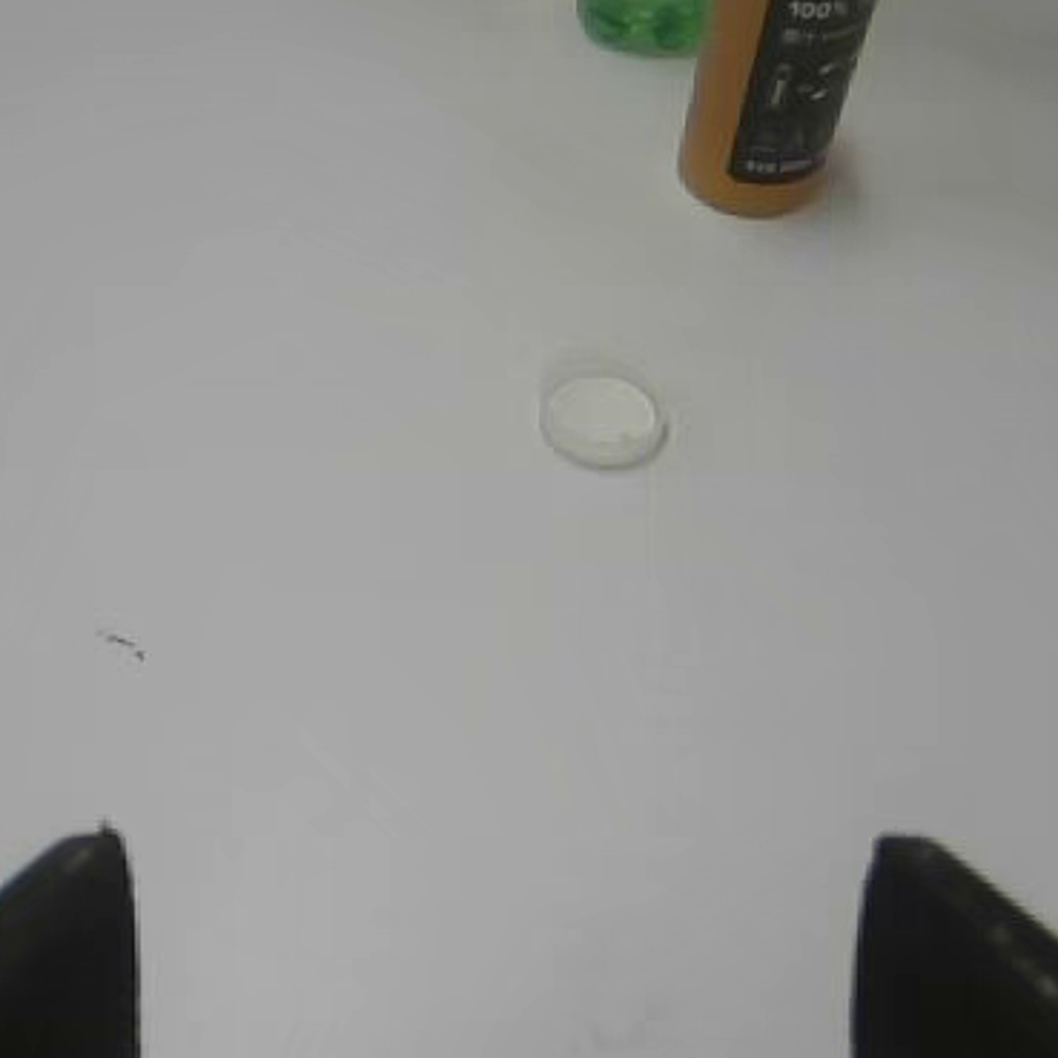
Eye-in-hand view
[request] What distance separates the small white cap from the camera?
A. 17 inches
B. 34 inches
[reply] A. 17 inches
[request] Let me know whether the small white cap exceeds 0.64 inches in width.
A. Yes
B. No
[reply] A. Yes
